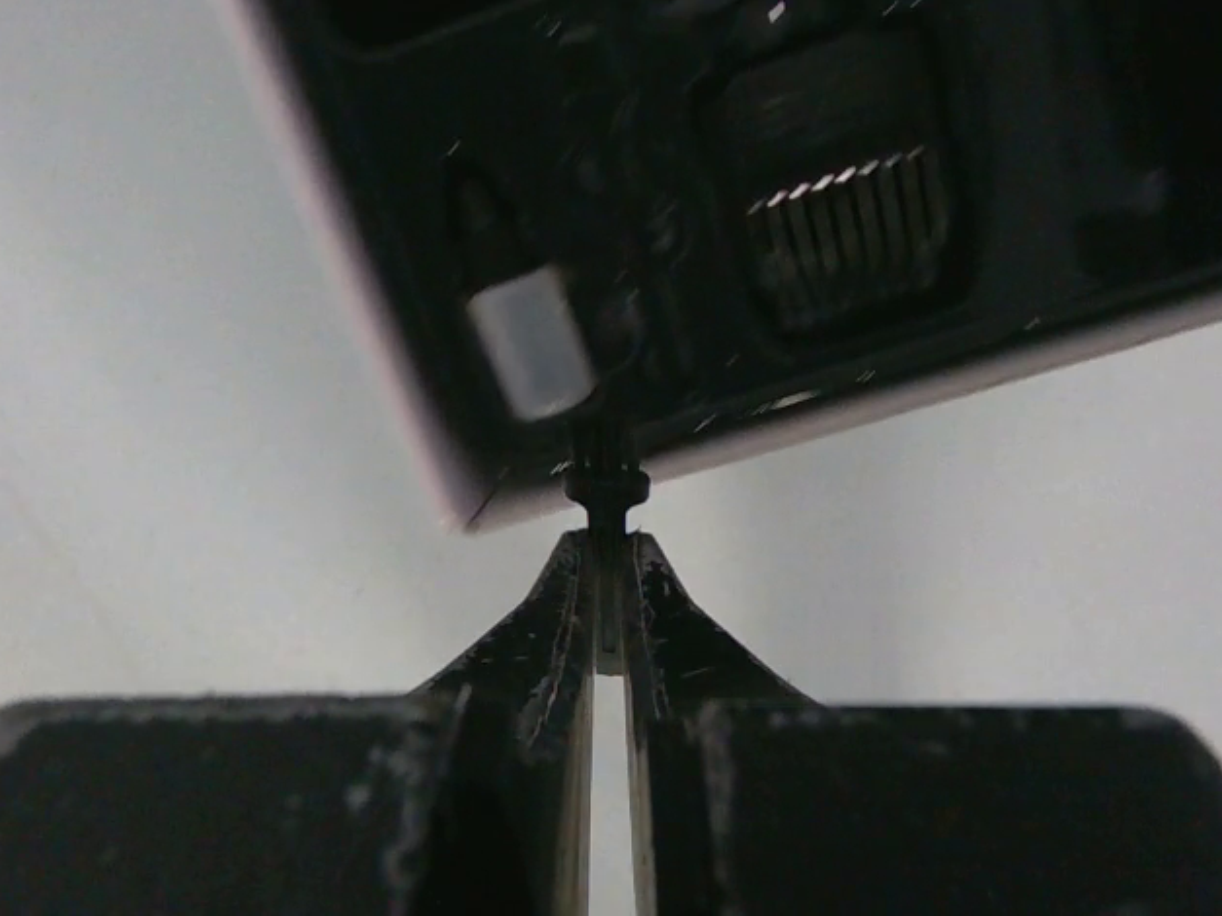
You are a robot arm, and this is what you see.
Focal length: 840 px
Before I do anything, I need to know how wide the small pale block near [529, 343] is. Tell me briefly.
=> 0.022 metres or so.
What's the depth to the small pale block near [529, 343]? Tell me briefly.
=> It's about 0.187 metres away.
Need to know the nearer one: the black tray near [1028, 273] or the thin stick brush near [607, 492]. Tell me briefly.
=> The thin stick brush is nearer the lens.
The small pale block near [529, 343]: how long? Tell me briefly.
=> About 0.032 metres, I think.
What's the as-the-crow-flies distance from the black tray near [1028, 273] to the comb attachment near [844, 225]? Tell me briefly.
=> 0.040 metres
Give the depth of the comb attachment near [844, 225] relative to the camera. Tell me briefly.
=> About 0.178 metres from the camera.
